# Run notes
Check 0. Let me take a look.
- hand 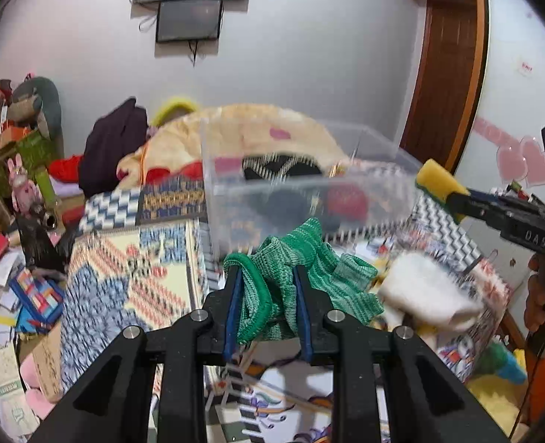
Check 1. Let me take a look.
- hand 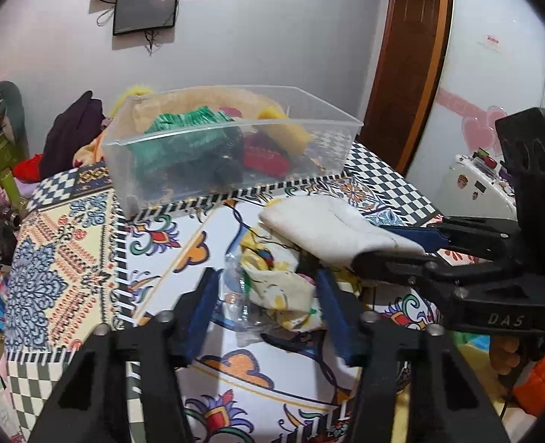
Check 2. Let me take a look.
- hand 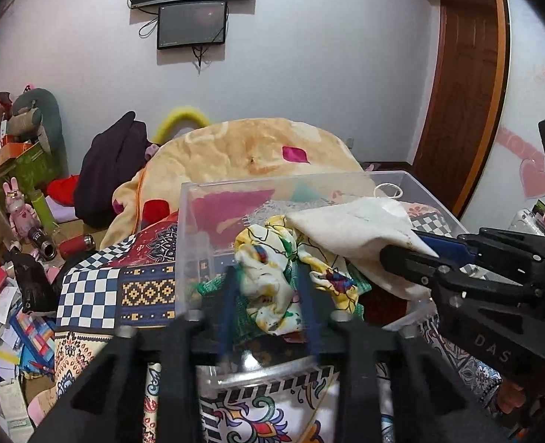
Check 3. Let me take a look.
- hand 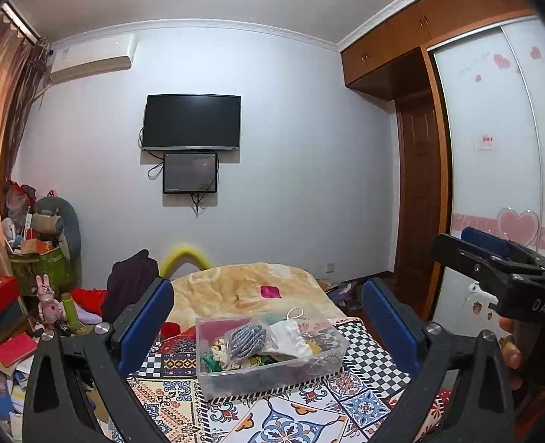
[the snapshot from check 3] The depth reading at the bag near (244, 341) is 33 centimetres.
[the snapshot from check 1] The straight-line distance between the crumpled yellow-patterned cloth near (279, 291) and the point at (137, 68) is 162 centimetres.
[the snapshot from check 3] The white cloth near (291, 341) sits 35 centimetres from the camera.
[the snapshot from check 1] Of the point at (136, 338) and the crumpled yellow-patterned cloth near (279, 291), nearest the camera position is the point at (136, 338).
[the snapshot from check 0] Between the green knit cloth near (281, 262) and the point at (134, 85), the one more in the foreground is the green knit cloth near (281, 262).
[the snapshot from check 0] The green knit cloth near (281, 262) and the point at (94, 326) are 16 centimetres apart.
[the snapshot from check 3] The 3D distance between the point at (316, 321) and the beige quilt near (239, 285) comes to 56 centimetres.
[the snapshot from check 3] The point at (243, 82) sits 163 centimetres from the camera.
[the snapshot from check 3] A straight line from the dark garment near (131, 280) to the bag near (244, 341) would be 79 centimetres long.
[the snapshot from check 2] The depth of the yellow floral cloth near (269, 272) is 11 centimetres.
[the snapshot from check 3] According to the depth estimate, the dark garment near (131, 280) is 85 centimetres from the camera.
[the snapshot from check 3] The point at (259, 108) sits 170 centimetres from the camera.
